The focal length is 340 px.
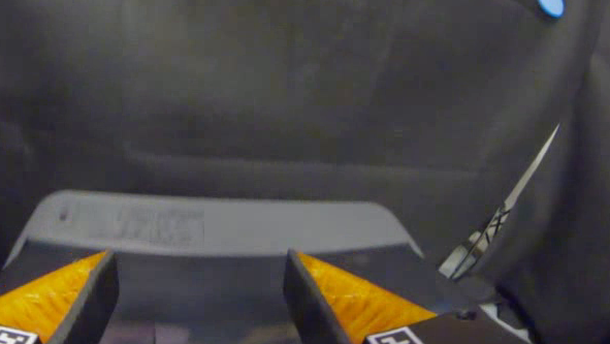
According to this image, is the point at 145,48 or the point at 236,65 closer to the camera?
the point at 145,48

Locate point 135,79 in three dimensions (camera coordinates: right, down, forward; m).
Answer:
(-0.181, -0.115, 0.321)

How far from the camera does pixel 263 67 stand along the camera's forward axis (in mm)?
361

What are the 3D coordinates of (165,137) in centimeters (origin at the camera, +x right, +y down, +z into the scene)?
(-16.6, -4.5, 37.9)

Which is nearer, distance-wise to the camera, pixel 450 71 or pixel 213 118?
pixel 213 118

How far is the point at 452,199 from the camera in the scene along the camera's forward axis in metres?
0.648

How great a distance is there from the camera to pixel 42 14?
0.236 m

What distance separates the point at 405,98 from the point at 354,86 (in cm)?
8.7

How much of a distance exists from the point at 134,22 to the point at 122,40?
1.07 inches

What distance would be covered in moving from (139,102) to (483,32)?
19.60 inches

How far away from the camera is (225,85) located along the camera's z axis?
1.183 feet

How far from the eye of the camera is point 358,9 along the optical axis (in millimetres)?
350

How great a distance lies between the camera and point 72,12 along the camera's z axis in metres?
0.248

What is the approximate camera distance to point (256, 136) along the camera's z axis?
418mm

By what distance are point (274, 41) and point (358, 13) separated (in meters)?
0.111

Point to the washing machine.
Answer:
[215,225]

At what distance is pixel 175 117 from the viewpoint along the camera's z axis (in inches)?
14.41
